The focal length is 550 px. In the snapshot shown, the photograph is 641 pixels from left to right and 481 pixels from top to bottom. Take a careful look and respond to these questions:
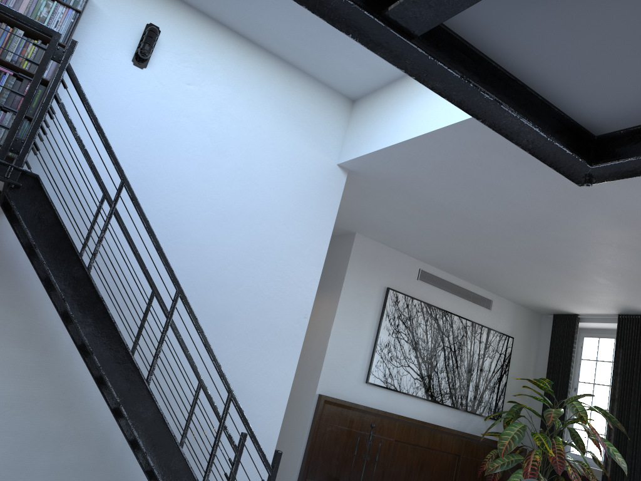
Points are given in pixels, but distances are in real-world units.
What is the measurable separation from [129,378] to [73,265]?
0.74 m

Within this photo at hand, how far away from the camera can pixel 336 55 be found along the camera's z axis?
4.82m

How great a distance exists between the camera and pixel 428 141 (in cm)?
438

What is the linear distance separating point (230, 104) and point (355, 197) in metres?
1.88

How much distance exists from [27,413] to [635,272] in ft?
19.3

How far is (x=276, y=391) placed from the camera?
4702 mm

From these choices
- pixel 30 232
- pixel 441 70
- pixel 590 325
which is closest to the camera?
pixel 441 70

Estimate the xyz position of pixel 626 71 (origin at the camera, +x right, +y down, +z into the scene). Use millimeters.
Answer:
(561, -268, 1016)

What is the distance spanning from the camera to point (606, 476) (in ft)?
23.5

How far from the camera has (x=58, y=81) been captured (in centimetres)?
319

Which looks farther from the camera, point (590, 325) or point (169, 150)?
point (590, 325)

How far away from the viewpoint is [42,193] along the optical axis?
3.15 m

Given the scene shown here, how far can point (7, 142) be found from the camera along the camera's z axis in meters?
3.02

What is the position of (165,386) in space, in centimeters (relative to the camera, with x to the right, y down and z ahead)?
(-118, 128, 422)

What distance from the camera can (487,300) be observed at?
339 inches

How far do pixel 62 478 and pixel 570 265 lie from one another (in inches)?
214

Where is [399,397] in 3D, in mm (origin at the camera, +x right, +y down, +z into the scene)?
(1055, 2386, 7393)

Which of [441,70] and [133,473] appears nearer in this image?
[441,70]

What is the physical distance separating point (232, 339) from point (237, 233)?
87cm

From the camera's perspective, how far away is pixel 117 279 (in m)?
4.13

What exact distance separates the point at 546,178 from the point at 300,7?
7.80 feet

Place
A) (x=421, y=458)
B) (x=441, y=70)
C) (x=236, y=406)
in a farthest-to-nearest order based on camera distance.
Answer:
(x=421, y=458) → (x=236, y=406) → (x=441, y=70)

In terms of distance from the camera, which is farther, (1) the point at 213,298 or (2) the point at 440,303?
(2) the point at 440,303
